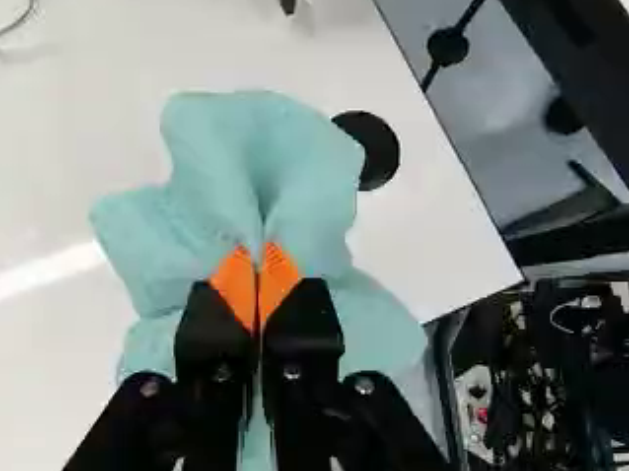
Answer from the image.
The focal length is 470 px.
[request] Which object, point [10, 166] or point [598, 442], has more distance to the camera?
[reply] point [598, 442]
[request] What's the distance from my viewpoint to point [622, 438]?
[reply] 108.4 cm
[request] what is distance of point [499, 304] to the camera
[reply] 117.1 cm
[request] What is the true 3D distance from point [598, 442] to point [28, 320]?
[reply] 113.2 cm
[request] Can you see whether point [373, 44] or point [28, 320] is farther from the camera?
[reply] point [373, 44]
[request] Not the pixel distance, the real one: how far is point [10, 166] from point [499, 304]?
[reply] 104.9 cm
